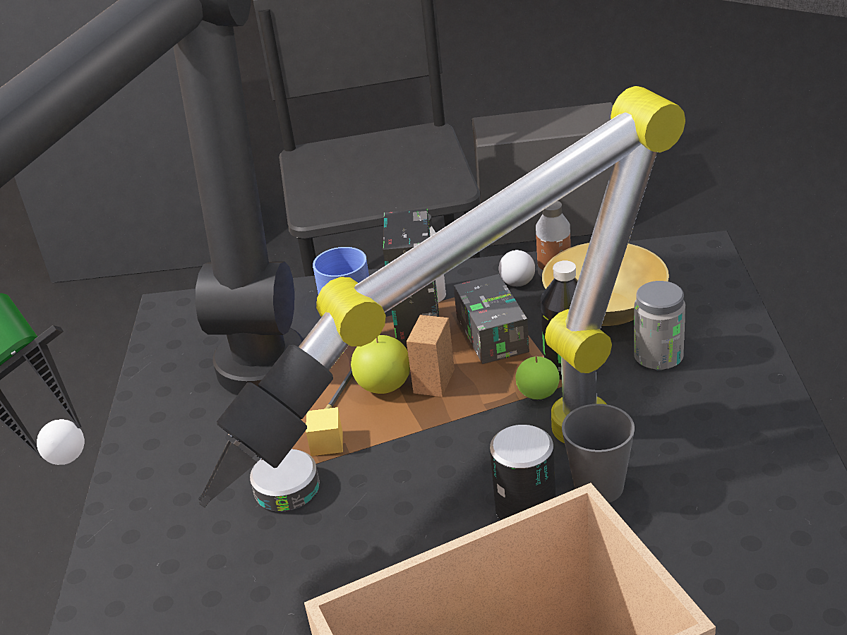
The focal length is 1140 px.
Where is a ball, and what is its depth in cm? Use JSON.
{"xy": [60, 442], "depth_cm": 105.9}
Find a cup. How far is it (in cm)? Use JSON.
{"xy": [598, 435], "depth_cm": 141.0}
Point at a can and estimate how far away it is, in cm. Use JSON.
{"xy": [521, 469], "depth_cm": 130.6}
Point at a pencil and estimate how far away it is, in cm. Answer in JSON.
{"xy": [339, 390], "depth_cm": 160.8}
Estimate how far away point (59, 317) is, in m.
3.17
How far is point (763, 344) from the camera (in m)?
1.61
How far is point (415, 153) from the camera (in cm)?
275.6
